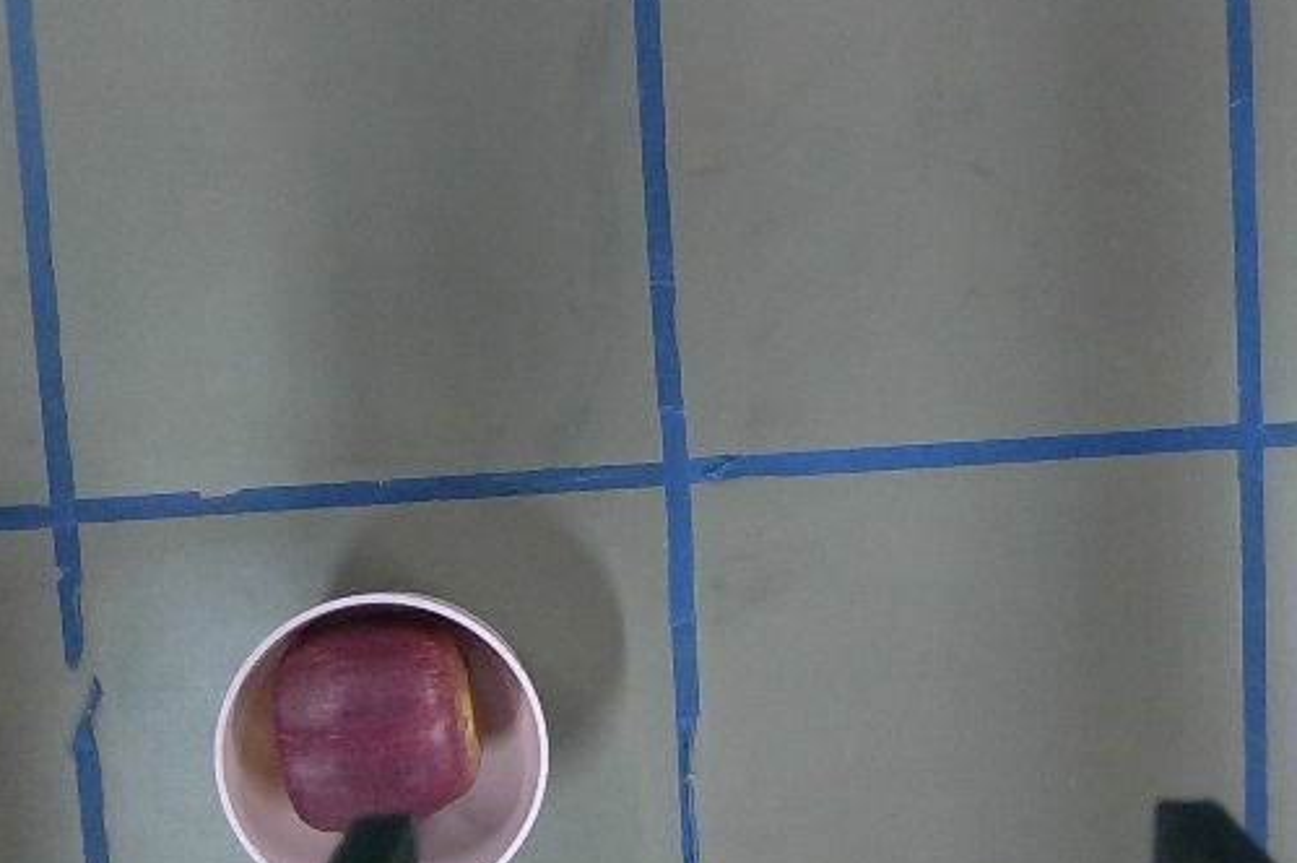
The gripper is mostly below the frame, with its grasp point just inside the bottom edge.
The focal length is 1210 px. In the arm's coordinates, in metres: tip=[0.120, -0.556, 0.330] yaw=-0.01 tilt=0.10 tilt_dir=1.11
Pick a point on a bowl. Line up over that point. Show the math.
Bowl: pixel (466, 840)
Where the gripper would land: (690, 534)
Gap right in the picture ≈ -0.090 m
Gap up in the picture ≈ -0.115 m
Picture right, in the arm's axes = (cos(yaw), sin(yaw)) = (cos(-0.01), sin(-0.01)) = (1.000, -0.010)
Picture up, in the arm's axes = (-sin(yaw), cos(yaw)) = (0.010, 1.000)
Move = gap right * picture right + gap up * picture up = -0.090 * (1.000, -0.010) + (-0.115) * (0.010, 1.000) = (-0.091, -0.114) m
Target = tip + move = (0.120, -0.556) + (-0.091, -0.114) = (0.029, -0.670) m
Distance to move = sqrt((-0.091)^2 + (-0.114)^2) = 0.146 m
Lined up to begin with (within 0.02 m)? 0.146 >= 0.02, so no
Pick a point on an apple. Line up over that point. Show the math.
Apple: pixel (375, 710)
Where the gripper would land: (690, 534)
Gap right in the picture ≈ -0.118 m
Gap up in the picture ≈ -0.057 m
Picture right, in the arm's axes = (cos(yaw), sin(yaw)) = (cos(-0.01), sin(-0.01)) = (1.000, -0.010)
Picture up, in the arm's axes = (-sin(yaw), cos(yaw)) = (0.010, 1.000)
Move = gap right * picture right + gap up * picture up = -0.118 * (1.000, -0.010) + (-0.057) * (0.010, 1.000) = (-0.119, -0.056) m
Target = tip + move = (0.120, -0.556) + (-0.119, -0.056) = (0.001, -0.612) m
Distance to move = sqrt((-0.119)^2 + (-0.056)^2) = 0.132 m
Lined up to begin with (within 0.02 m)? 0.132 >= 0.02, so no
